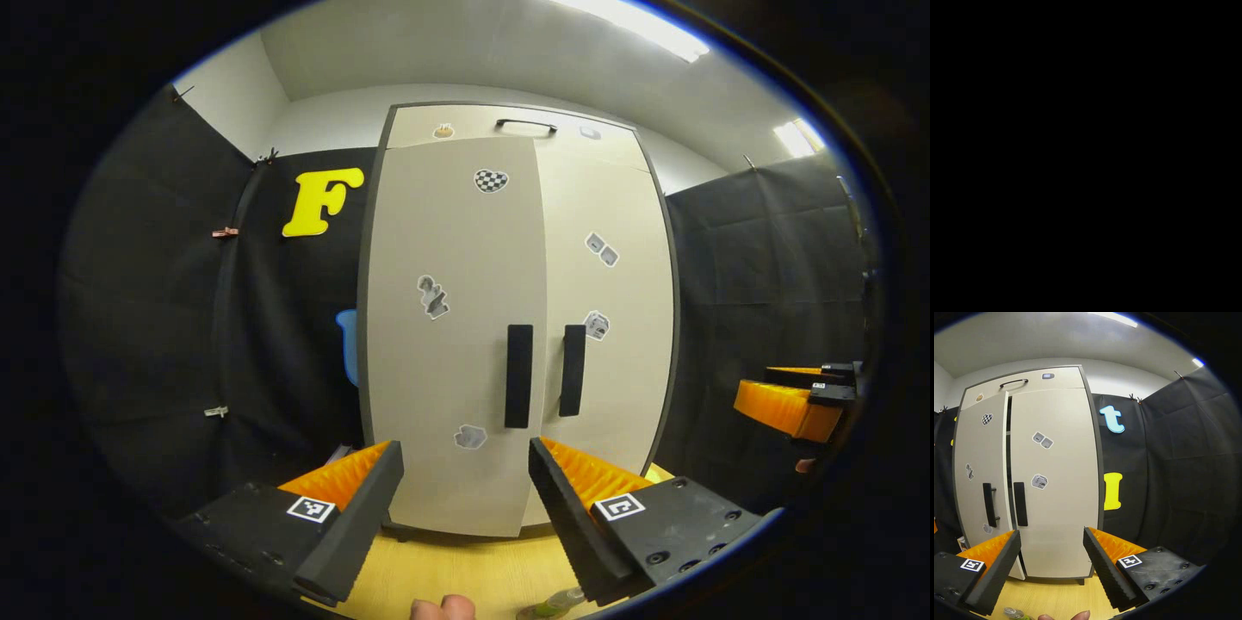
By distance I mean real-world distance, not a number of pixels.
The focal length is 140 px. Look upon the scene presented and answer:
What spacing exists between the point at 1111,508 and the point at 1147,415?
100.0 centimetres

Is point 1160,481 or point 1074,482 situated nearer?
point 1074,482

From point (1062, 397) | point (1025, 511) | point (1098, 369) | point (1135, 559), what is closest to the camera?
point (1135, 559)

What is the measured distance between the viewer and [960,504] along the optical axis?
0.289 meters

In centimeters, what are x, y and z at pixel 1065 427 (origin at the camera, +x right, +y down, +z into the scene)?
(-6.1, -12.8, 38.2)

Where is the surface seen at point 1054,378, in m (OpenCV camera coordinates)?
(-0.096, -0.381, 0.414)

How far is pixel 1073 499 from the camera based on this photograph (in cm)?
37.1

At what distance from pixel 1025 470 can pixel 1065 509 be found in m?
0.166

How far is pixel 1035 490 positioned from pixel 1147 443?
109.8cm

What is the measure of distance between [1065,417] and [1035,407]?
10.5 centimetres

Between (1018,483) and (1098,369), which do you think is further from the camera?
(1098,369)

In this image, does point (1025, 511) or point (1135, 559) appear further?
point (1025, 511)

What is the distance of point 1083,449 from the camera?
0.387 metres

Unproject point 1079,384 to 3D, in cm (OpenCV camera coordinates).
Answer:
(-0.6, -33.1, 42.1)

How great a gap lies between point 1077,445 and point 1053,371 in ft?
1.233

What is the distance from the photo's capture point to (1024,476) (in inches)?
13.53

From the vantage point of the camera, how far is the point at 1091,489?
0.384 metres

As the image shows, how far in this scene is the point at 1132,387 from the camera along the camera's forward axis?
1428 millimetres

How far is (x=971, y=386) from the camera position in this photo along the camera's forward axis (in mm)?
350

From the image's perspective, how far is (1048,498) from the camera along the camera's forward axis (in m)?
0.355

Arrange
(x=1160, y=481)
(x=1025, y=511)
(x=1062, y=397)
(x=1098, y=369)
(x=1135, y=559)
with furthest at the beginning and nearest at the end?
(x=1098, y=369), (x=1160, y=481), (x=1062, y=397), (x=1025, y=511), (x=1135, y=559)

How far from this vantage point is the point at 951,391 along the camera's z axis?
2.644 ft

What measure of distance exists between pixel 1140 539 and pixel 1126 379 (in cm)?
203.3
